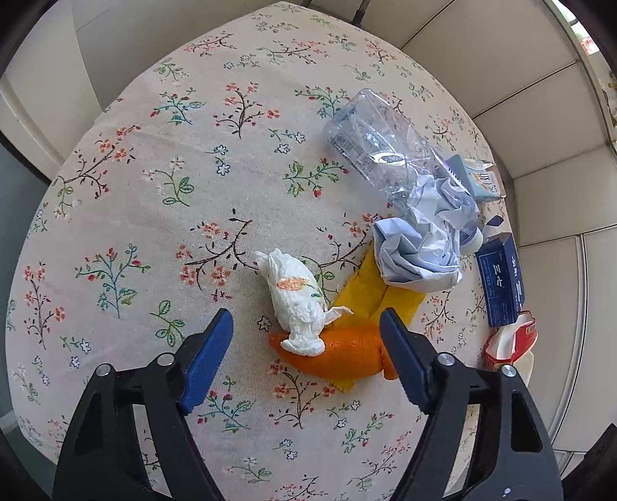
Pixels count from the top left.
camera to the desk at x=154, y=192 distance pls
12.4 centimeters

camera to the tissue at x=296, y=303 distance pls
11.7 centimeters

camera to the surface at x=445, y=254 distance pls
12.5 centimeters

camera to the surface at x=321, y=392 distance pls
14.7 centimeters

